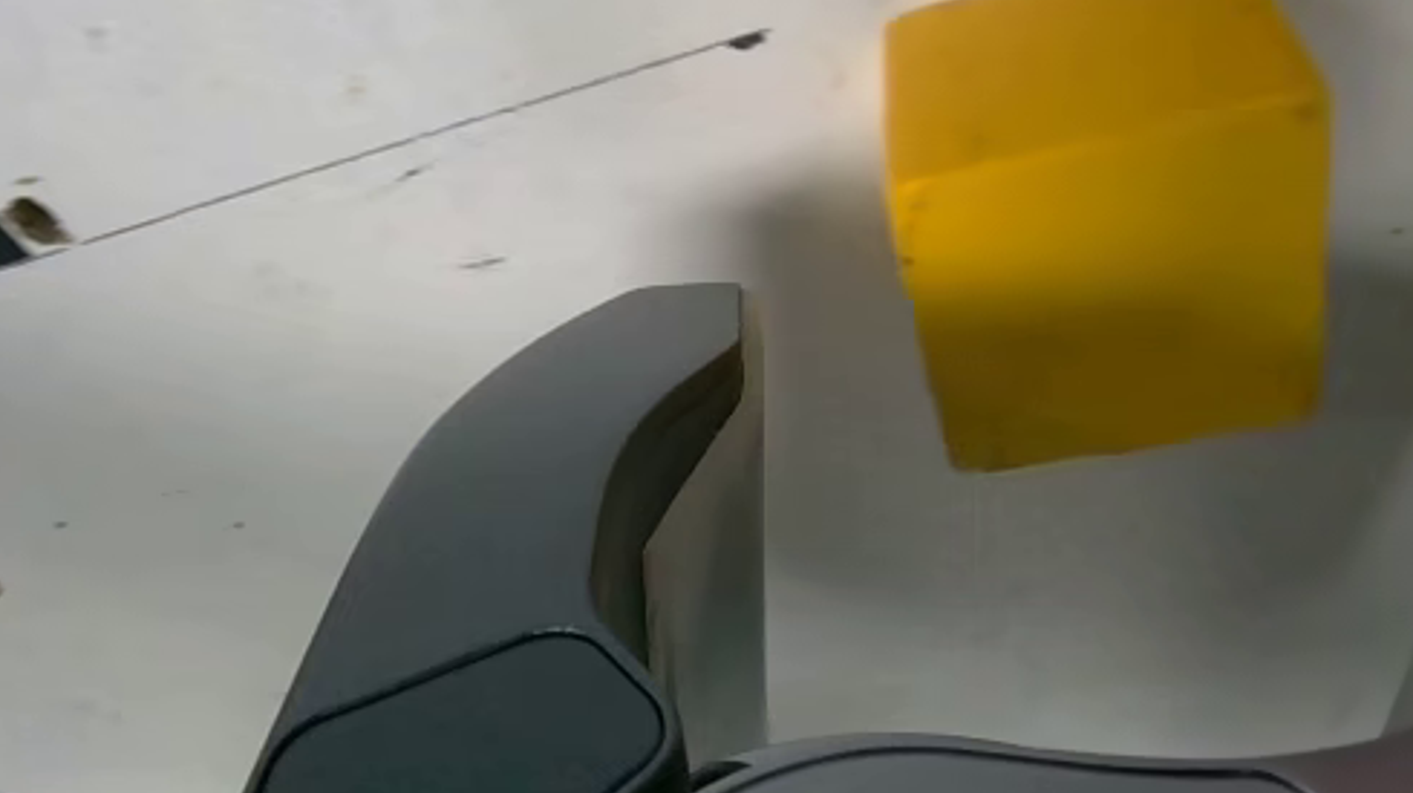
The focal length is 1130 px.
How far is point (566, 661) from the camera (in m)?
0.075
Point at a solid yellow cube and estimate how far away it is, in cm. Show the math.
Pixel: (1105, 134)
Opposite edges: (898, 243), (1326, 165)
Span in the image = √((1326 − 898)² + (243 − 165)²) = 435 px
Real span ≈ 3.9 cm
Distance from the camera = focal length × real span ÷ span in the image = 1130 × 3.9 ÷ 435 = 10.1 cm
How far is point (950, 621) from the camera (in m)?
0.213
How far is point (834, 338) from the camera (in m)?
0.170
